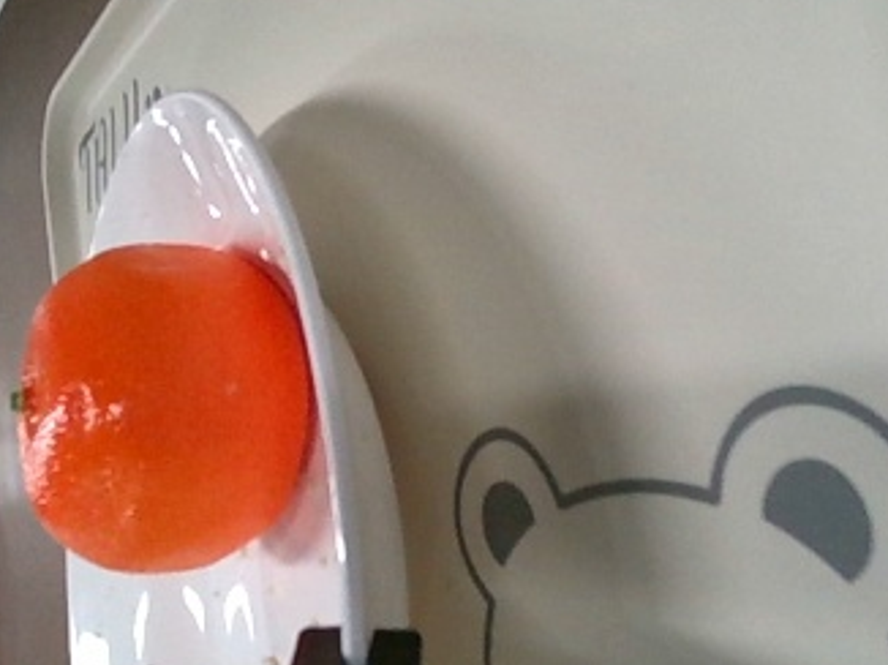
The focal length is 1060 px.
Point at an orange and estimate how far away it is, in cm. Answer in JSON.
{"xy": [164, 369], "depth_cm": 21.5}
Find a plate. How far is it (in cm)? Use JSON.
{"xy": [183, 655], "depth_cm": 29.9}
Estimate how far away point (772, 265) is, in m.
0.14
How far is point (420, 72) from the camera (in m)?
0.21
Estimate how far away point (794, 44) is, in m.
0.14
